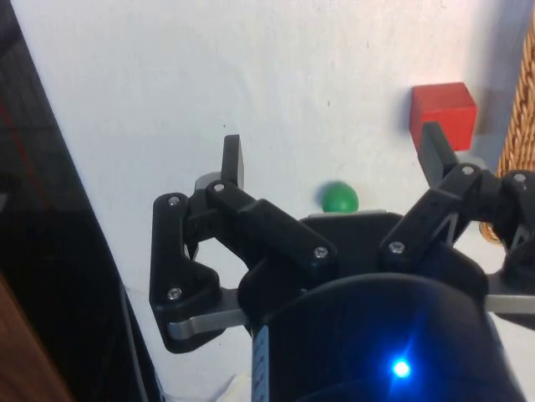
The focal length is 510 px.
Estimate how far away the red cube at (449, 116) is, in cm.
50.2
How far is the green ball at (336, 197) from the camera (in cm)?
56.8
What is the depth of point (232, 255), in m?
0.680
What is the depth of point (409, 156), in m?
0.565
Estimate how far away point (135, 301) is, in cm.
75.2
